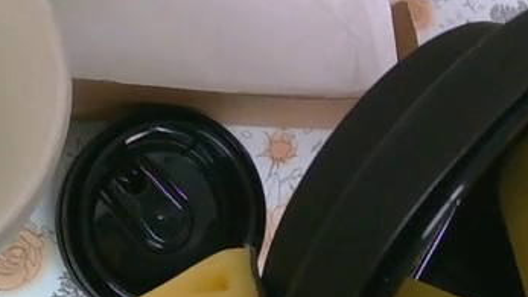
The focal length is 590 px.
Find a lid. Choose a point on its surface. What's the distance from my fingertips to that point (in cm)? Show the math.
Where the fingertips would meet: pixel (302, 289), depth ≈ 9.4 cm
Lid: pixel (162, 192), depth ≈ 26.6 cm
Forward = object depth − fingertip depth = 26.6 − 9.4 = 17.2 cm
Right of the fingertips ≈ -6.0 cm
Down from the fingertips ≈ 2.0 cm
Distance = √(forward² + right² + down²) = √(17.2² + (-6.0)² + 2.0²) = 18.3 cm
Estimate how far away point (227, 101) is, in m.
0.28
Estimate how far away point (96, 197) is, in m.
0.25
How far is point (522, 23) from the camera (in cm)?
7.1
